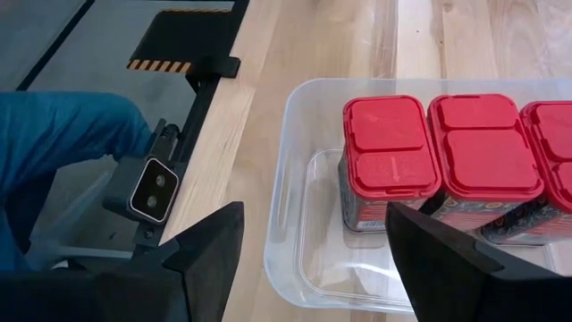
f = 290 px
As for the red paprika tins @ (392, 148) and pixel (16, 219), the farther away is pixel (16, 219).
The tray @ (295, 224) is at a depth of 23.6 cm.
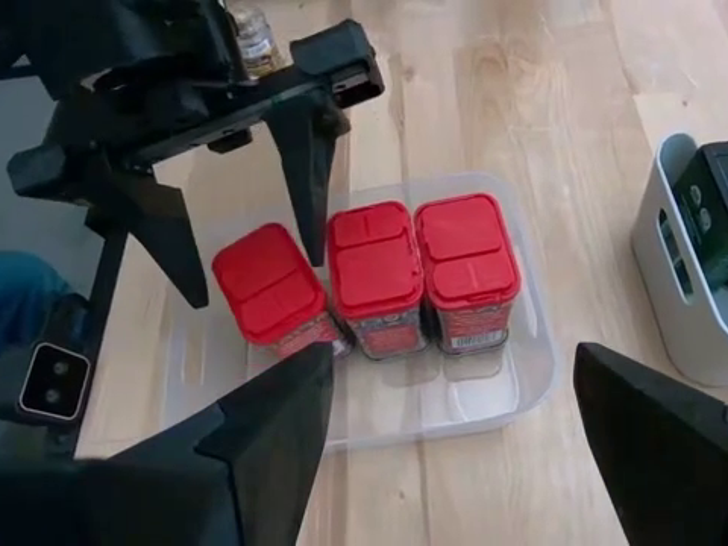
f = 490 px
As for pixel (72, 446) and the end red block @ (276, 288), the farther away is pixel (72, 446).
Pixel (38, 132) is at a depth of 185.5 cm.
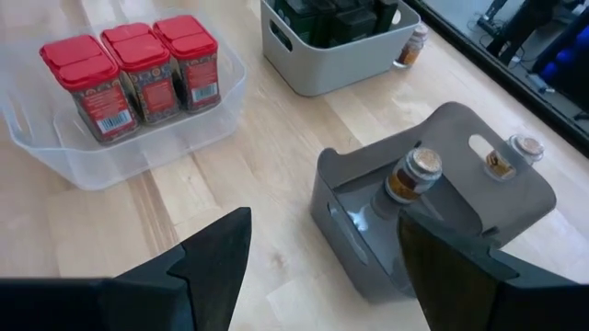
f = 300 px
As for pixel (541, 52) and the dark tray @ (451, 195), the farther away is pixel (541, 52).
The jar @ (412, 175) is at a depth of 29.4 cm.
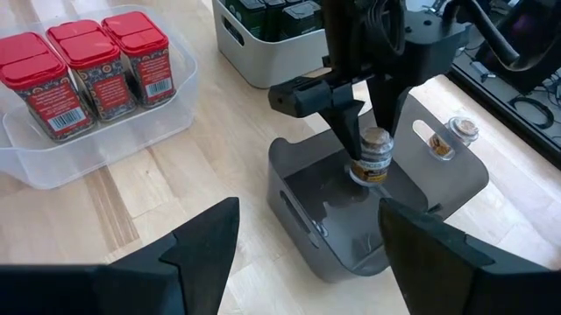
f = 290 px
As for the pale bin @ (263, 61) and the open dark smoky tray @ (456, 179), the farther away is the pale bin.
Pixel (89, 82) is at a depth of 27.6 cm.
